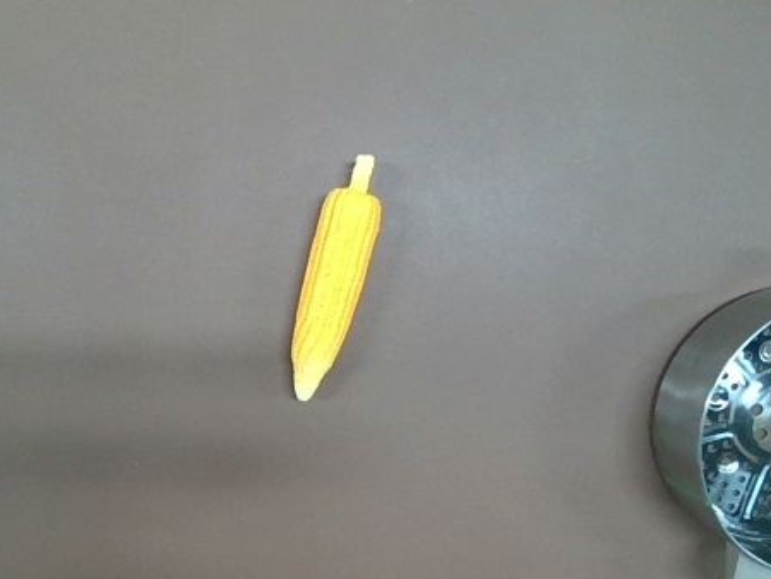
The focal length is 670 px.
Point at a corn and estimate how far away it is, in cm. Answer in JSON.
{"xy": [348, 223], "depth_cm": 53.2}
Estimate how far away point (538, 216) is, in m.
0.568
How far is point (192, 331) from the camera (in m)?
0.591
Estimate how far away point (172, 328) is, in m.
0.591
